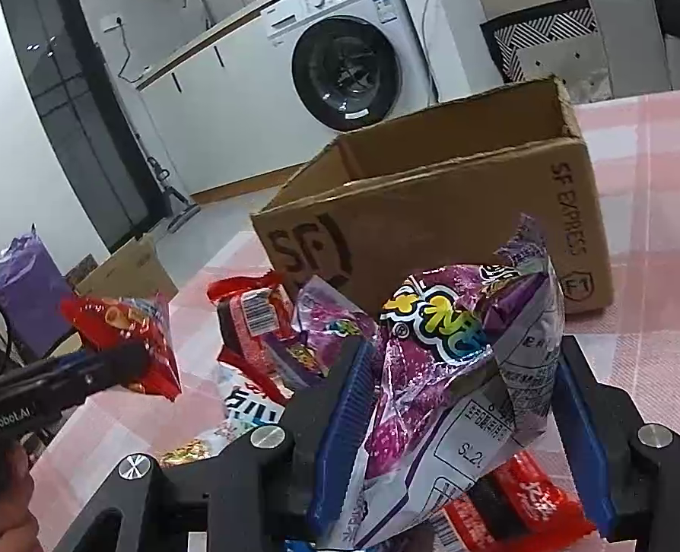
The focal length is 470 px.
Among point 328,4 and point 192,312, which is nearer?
point 192,312

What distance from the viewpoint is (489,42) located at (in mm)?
1868

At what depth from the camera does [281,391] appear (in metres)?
0.257

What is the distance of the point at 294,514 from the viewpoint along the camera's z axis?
0.071 metres

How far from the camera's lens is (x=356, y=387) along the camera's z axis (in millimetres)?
100

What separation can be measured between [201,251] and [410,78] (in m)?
1.348

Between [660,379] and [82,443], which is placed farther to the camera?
[82,443]

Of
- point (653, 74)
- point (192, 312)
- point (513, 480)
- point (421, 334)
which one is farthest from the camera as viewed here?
point (653, 74)

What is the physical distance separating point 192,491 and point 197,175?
3.059 meters

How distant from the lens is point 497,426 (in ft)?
0.329

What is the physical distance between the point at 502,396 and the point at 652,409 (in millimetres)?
143

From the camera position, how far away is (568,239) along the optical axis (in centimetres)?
22.2

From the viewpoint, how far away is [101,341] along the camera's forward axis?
23.3 cm

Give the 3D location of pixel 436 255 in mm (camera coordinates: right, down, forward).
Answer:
(52, -11, 250)

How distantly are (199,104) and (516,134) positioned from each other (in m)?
2.536

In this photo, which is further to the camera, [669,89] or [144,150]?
[144,150]

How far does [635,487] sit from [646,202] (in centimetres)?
32.3

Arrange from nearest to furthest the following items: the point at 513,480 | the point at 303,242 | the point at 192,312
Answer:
1. the point at 513,480
2. the point at 303,242
3. the point at 192,312

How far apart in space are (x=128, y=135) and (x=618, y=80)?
2770mm

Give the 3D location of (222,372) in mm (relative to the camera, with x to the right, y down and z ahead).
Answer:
(-70, 56, 262)

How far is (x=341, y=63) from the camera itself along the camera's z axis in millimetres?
1933

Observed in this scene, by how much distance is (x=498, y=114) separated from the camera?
33.1 centimetres

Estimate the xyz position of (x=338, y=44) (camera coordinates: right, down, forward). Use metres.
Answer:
(-0.044, -0.985, 1.837)
